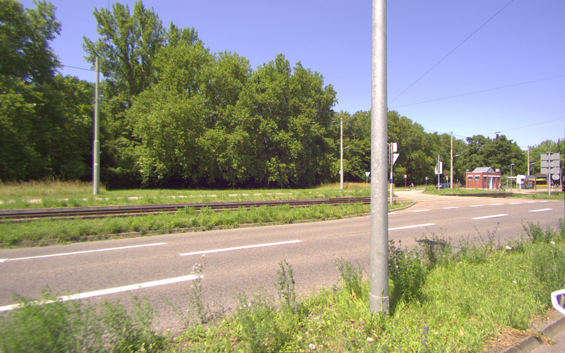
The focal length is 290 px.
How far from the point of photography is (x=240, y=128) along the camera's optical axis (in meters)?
39.4

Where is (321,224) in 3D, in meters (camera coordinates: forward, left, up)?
(10.59, -1.36, -1.60)

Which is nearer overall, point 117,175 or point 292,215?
point 292,215

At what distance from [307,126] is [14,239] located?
145 ft

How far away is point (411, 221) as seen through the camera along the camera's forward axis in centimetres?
1090

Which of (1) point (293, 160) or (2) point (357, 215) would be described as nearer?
(2) point (357, 215)

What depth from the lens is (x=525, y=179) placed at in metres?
67.9

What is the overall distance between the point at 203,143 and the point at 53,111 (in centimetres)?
1771

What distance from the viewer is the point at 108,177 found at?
1582 inches

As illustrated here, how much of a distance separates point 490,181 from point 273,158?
4798 centimetres

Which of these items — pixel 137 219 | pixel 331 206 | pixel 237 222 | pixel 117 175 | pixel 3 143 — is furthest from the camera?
pixel 117 175

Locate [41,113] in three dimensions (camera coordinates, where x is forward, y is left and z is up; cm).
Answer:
(3102, 2607, 666)

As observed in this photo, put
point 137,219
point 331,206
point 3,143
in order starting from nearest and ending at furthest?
point 137,219, point 331,206, point 3,143

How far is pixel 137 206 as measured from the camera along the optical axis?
15.4 m

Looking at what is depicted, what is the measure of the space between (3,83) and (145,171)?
51.3 feet

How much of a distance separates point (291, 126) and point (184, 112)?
60.8ft

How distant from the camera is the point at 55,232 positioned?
7.88m

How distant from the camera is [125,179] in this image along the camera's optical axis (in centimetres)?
4212

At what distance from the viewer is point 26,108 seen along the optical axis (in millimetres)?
24916

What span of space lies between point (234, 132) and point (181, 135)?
22.7ft

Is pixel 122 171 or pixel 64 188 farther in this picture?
pixel 122 171

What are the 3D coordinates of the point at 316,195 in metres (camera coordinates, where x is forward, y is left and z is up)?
(23.65, -2.60, -1.33)

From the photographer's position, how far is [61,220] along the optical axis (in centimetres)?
901
